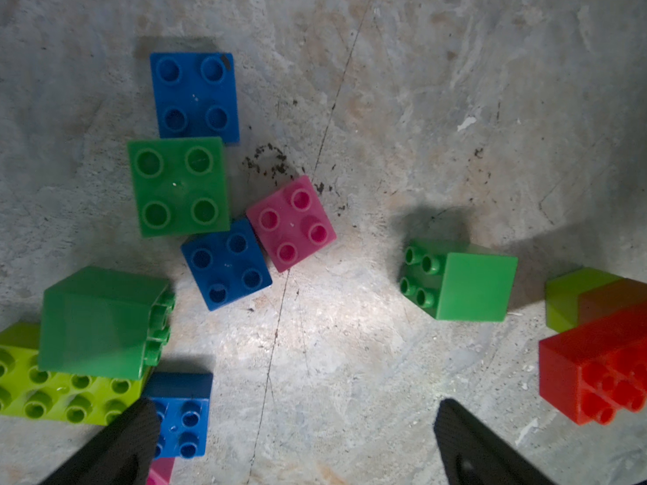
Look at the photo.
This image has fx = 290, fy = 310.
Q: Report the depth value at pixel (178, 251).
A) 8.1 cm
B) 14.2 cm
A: B
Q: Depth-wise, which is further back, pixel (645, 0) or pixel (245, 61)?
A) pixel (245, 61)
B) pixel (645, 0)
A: B
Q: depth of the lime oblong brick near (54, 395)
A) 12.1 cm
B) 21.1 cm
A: A
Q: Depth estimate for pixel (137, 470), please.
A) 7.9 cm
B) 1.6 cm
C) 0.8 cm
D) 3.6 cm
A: A
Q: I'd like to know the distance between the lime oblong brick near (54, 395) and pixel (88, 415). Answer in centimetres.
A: 1.7 cm.
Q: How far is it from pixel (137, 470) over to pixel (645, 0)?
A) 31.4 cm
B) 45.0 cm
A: A
